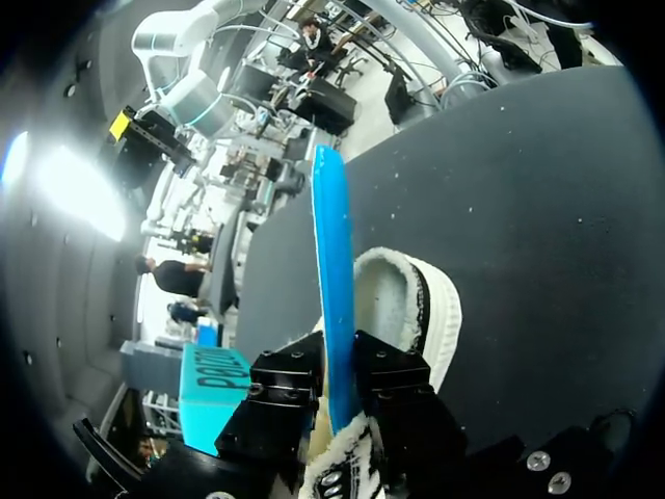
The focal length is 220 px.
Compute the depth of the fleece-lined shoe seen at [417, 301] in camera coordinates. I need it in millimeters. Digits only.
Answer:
101
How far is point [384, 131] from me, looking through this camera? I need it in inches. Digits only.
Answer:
56.2
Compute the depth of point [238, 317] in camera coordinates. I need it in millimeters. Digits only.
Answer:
579
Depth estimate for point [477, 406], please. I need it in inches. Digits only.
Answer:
3.7
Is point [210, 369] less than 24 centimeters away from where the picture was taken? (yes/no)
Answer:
No.
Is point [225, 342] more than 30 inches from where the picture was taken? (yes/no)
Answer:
Yes.
